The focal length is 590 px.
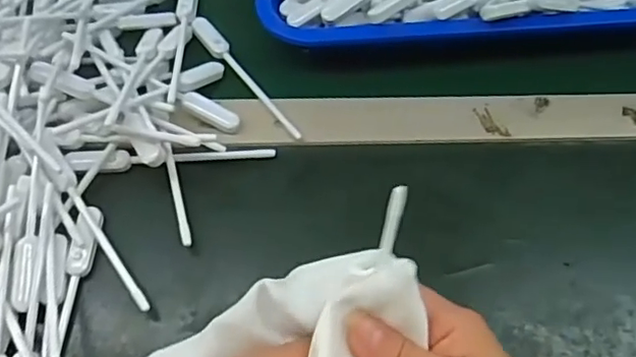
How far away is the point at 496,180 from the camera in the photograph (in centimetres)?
41.7

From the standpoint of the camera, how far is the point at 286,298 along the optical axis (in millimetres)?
318

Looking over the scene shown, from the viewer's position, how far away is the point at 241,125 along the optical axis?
1.439 feet

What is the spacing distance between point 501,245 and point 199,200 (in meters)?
0.206

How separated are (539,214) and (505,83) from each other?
0.187m

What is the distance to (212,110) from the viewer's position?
0.434 meters

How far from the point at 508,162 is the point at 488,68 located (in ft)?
0.528

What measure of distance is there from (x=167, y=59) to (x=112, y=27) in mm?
59

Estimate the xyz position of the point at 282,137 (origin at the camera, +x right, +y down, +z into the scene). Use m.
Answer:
(-0.024, -0.031, 0.433)

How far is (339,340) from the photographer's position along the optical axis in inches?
11.14

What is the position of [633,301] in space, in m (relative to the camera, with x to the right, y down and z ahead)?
(0.202, 0.077, 0.373)

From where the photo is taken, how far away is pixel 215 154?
0.420 meters

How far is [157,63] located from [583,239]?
0.326 metres

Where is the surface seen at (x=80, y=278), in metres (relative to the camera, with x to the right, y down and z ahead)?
(-0.146, 0.060, 0.391)

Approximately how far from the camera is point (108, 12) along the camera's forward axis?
47.5 cm

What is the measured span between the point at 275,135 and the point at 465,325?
0.203 metres

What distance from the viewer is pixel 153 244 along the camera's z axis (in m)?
0.406

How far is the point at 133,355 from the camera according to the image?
372 mm
